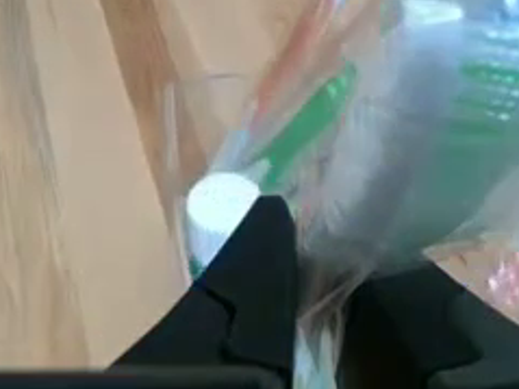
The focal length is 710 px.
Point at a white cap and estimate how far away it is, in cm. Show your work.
Pixel: (224, 194)
Edges: (189, 240), (239, 174)
Span in the image = sqrt((239 - 189)^2 + (240 - 174)^2) = 83 px
Physical span: about 2.4 cm
Distance from the camera = focal length * physical span / span in the image = 710 * 2.4 / 83 = 20.5 cm
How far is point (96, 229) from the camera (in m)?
0.316
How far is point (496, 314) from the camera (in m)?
0.069
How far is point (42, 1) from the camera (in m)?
0.436
